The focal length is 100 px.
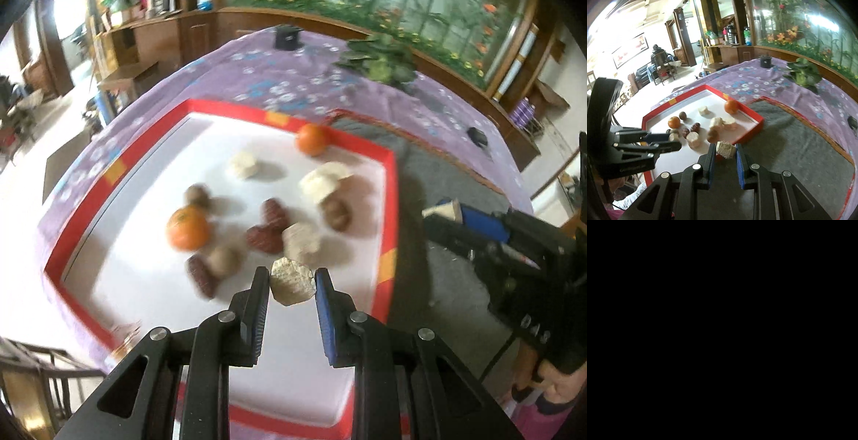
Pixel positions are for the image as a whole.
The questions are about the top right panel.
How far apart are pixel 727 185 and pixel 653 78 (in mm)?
3782

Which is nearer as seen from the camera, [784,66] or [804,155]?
[804,155]

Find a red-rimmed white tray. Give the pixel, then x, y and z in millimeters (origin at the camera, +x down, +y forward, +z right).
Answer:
(753, 130), at (19, 190, 57)

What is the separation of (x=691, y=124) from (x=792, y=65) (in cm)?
41.4

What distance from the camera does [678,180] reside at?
0.215ft

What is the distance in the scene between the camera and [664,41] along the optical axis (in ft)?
9.785

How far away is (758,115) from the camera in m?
0.206

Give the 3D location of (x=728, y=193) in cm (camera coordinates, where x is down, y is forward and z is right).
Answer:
(12.1, 14.0, 0.8)

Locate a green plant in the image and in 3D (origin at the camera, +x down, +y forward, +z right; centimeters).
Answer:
(803, 74), at (-16.9, 27.3, 29.8)

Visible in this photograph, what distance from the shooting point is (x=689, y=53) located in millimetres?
2992

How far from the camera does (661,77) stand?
2605mm

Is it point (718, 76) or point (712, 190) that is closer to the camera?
point (712, 190)

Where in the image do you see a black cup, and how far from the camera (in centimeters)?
(765, 62), 44.4 centimeters

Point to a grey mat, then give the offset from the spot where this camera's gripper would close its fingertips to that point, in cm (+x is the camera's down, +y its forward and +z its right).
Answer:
(798,144), offset (1.4, 4.7, 15.8)

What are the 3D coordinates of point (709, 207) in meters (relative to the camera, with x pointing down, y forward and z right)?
(0.144, 0.126, -0.023)

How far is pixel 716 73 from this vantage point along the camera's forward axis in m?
0.464

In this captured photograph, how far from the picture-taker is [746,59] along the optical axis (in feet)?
4.416

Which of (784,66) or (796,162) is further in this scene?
(784,66)

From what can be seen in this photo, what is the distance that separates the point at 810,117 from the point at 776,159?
159mm

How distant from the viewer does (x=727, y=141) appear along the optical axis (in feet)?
0.666

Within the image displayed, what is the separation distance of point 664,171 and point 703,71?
1.771 m

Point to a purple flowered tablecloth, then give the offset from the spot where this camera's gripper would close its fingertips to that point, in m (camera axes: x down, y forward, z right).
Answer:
(756, 81), offset (-0.191, 0.248, 0.128)
